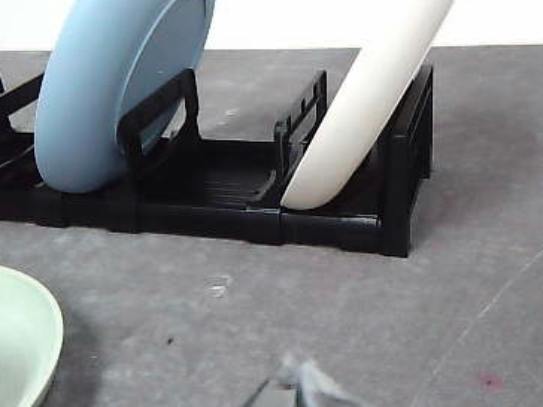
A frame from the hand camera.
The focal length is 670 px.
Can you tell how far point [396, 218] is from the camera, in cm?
38.2 centimetres
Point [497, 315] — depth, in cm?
33.3 centimetres
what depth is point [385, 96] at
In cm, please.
33.4 centimetres
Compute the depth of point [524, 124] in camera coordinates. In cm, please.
53.6 centimetres
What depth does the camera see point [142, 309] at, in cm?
37.2 centimetres
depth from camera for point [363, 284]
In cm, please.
37.0 centimetres
